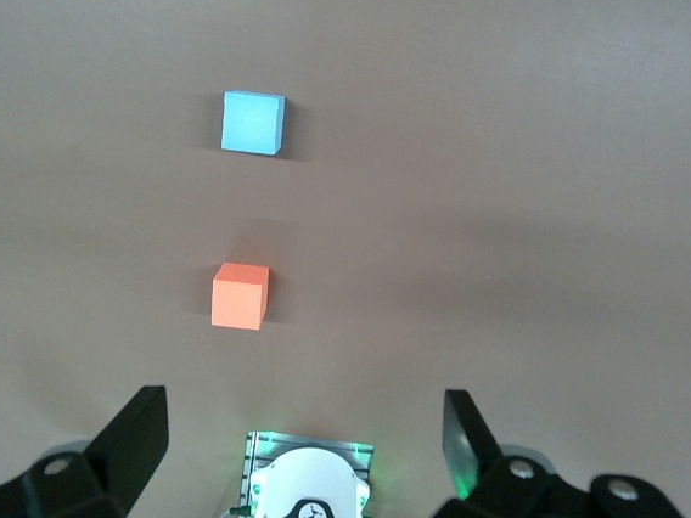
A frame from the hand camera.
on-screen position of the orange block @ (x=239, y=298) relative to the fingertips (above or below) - Above.
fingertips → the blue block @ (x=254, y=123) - 40 cm.
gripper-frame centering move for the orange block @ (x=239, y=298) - Left 11 cm / down 7 cm.
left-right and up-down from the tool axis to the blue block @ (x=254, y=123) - Left 8 cm / up 13 cm.
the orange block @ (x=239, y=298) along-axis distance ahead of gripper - 41 cm.
